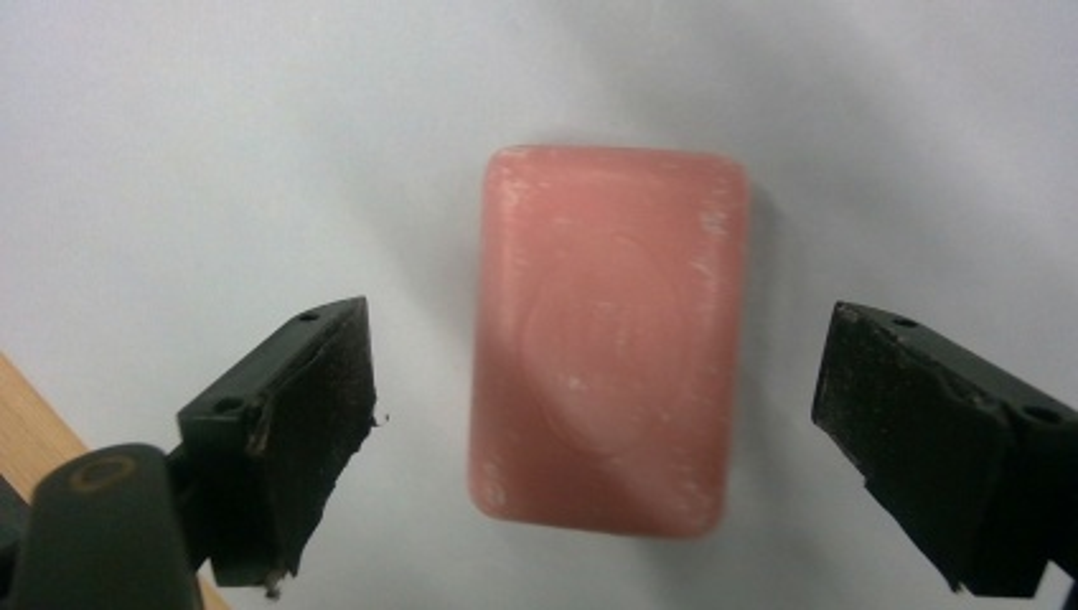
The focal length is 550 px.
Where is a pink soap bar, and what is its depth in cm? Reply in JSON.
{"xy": [606, 339], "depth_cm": 10.8}
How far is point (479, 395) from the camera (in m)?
0.113
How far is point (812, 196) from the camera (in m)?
0.132
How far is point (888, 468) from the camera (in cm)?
7.6
